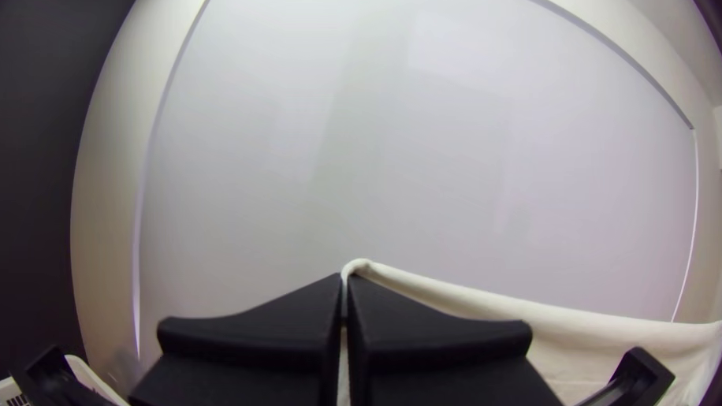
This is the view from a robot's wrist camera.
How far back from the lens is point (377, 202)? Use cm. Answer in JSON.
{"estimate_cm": 50.3}
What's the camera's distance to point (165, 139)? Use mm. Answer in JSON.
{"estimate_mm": 562}
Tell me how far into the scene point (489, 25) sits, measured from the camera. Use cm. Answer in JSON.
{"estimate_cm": 48.9}
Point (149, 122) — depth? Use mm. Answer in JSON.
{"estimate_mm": 575}
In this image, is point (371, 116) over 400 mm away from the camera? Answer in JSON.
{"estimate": true}
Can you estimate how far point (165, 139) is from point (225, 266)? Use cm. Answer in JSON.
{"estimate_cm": 37.4}
